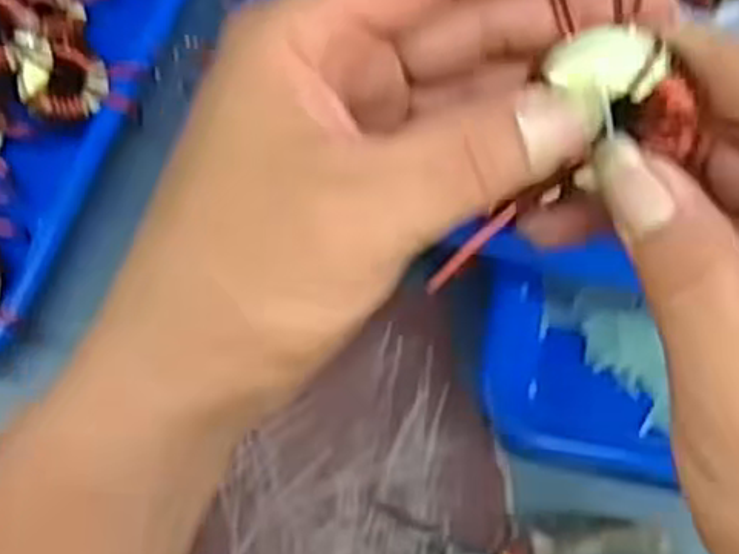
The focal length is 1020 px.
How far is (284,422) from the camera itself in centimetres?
43.0

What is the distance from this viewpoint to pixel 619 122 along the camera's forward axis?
24.3 cm

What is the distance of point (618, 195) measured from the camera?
0.807ft

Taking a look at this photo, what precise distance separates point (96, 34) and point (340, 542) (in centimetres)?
27.0

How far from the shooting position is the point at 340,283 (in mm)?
225

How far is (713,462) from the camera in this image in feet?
0.778

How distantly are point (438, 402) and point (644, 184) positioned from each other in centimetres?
21.4

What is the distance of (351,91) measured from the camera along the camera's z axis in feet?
0.810

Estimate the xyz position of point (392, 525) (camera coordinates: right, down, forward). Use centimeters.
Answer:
(0.8, 9.9, 42.5)

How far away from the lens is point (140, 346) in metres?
0.249

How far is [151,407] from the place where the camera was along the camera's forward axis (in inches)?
9.89

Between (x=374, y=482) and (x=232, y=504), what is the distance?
58mm

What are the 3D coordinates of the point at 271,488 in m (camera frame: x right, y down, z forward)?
(-0.041, 0.085, 0.424)

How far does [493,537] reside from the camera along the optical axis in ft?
1.405

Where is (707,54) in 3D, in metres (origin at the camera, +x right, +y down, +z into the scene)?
(0.079, -0.053, 0.242)
